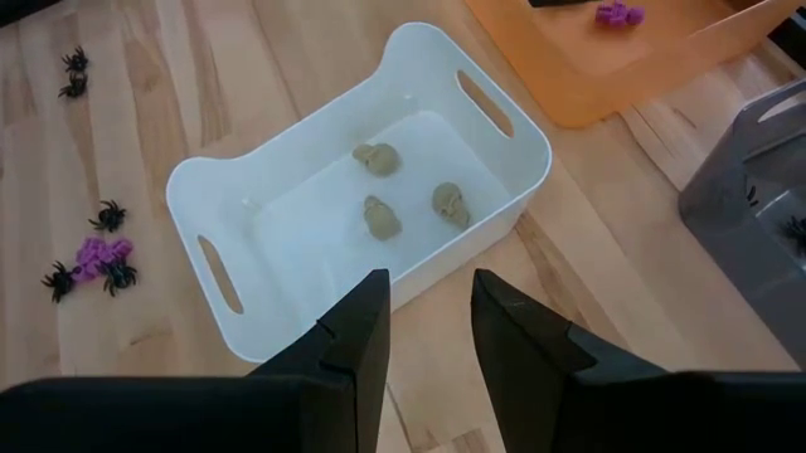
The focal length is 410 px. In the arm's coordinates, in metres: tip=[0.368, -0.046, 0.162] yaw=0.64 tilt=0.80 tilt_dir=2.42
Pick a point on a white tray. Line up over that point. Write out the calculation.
White tray: at (238, 176)
Where the gripper would land: (472, 357)
Offset right in the image ≈ -0.145 m
Offset up in the image ≈ 0.114 m
Image right, in the arm's axes = (cos(yaw), sin(yaw)) = (cos(0.64), sin(0.64)) = (0.802, 0.597)
Image up, in the arm's axes = (-sin(yaw), cos(yaw)) = (-0.597, 0.802)
Move = offset right × image right + offset up × image up = -0.145 × (0.802, 0.597) + 0.114 × (-0.597, 0.802) = (-0.184, 0.005) m
Target = tip + move = (0.368, -0.046) + (-0.184, 0.005) = (0.184, -0.041) m
Length of the move = √((-0.184)² + 0.005²) = 0.184 m
Already lined up (within 0.02 m)? 0.184 ≥ 0.02, so no
